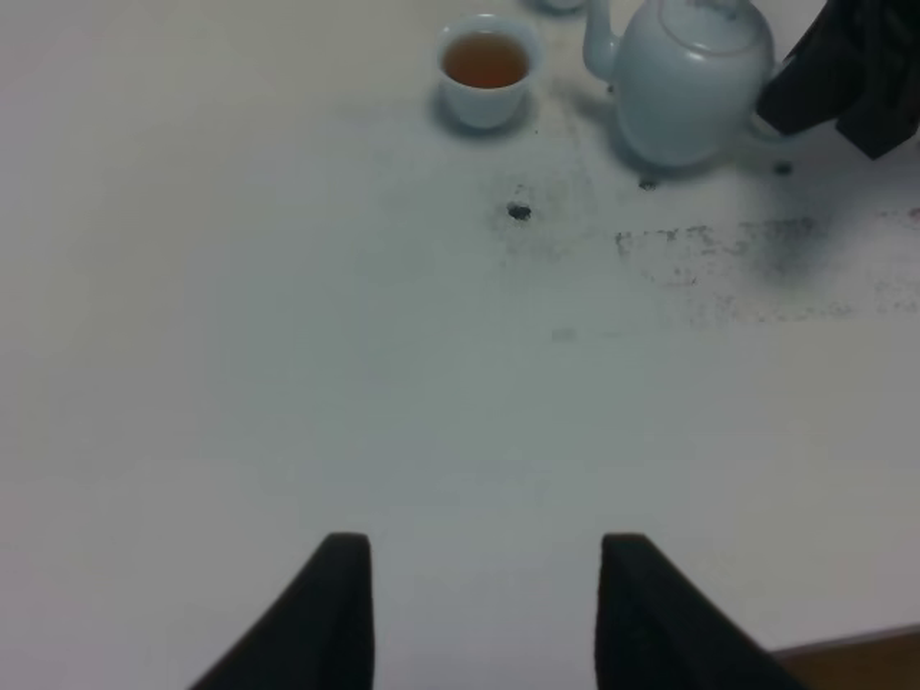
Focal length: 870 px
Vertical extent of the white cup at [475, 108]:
3.9 cm.
